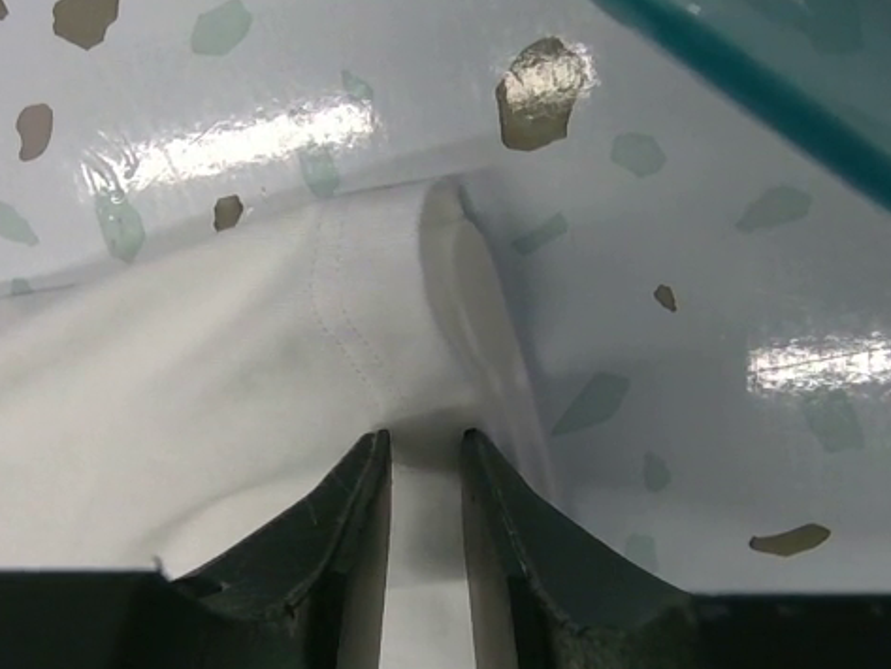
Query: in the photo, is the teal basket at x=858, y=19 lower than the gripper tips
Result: no
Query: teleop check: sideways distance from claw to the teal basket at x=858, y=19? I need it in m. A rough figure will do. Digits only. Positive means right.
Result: 0.07
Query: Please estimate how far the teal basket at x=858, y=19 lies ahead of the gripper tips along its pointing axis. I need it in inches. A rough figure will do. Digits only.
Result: 1
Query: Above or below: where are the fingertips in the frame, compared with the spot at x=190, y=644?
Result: above
